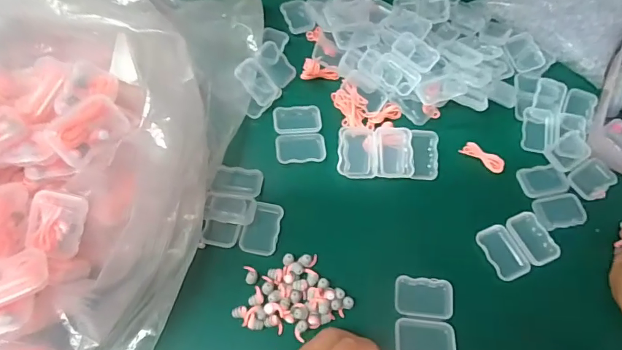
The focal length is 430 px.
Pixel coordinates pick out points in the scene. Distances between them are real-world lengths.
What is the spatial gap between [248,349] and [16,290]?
0.631 ft

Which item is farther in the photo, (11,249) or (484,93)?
(484,93)

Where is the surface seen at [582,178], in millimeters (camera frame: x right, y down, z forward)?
(319, 5, 509)

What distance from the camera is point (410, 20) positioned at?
58.1 cm

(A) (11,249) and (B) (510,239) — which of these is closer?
(A) (11,249)

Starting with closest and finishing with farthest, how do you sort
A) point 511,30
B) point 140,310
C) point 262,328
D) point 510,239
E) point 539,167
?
point 140,310
point 262,328
point 510,239
point 539,167
point 511,30

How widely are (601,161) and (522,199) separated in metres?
0.11

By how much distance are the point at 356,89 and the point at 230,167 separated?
18.7 centimetres

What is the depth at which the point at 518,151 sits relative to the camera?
52.5 cm

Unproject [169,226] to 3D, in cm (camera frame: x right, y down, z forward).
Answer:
(-11.8, 4.3, 36.0)

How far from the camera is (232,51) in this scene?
52.4 cm

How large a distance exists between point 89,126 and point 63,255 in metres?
0.10

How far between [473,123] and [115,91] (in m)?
0.40

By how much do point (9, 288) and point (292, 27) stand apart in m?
0.45

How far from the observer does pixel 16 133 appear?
0.31m

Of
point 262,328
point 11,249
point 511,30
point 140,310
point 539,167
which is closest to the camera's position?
point 11,249

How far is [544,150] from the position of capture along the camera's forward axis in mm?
520

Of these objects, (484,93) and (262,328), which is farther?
(484,93)

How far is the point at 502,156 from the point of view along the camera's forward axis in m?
0.52

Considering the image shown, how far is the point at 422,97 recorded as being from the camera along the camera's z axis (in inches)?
20.38

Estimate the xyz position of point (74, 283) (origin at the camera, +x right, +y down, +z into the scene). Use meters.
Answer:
(-0.182, 0.084, 0.334)

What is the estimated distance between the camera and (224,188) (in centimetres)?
46.7

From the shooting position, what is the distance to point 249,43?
54.2 cm
